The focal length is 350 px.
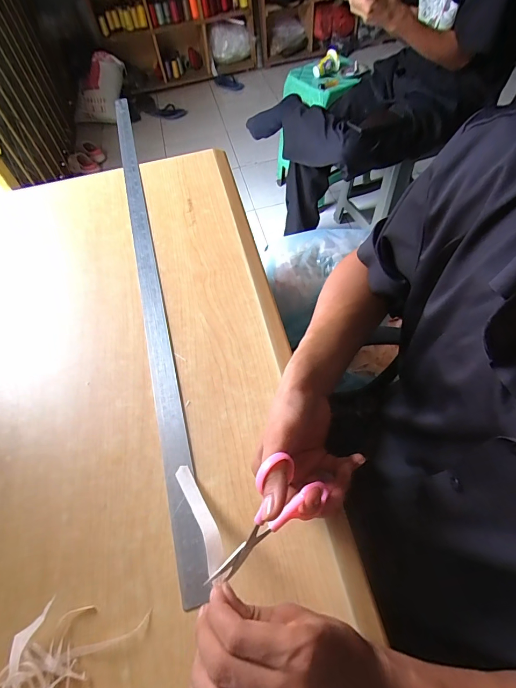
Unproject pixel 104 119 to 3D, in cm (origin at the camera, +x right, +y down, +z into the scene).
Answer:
(-91.7, -134.5, 207.8)

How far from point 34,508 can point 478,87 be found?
1.357 m

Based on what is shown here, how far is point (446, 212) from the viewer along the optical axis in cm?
26.8

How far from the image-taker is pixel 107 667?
0.279 meters

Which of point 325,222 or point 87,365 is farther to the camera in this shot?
point 325,222

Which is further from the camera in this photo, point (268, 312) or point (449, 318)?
point (268, 312)

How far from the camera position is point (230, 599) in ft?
0.807

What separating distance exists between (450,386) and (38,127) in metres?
2.057

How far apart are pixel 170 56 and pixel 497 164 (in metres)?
2.572

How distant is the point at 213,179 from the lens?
61.2 centimetres

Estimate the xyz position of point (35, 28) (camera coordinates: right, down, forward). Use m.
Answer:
(-0.954, -1.349, 1.488)

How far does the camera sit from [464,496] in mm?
271

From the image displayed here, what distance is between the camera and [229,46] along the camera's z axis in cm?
223.7

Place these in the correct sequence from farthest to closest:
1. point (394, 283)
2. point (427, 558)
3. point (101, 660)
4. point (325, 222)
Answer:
point (325, 222) → point (394, 283) → point (427, 558) → point (101, 660)

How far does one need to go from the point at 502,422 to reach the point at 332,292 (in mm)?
224

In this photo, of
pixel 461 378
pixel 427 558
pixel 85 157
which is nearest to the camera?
pixel 461 378

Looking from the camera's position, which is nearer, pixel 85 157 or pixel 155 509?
pixel 155 509

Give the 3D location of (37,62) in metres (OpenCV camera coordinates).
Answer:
(-1.029, -1.317, 1.625)

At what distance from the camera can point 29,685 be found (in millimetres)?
273

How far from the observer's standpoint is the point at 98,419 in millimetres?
393

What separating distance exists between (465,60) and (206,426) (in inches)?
45.96

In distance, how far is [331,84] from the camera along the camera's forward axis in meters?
1.281

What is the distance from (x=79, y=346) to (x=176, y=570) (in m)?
0.290
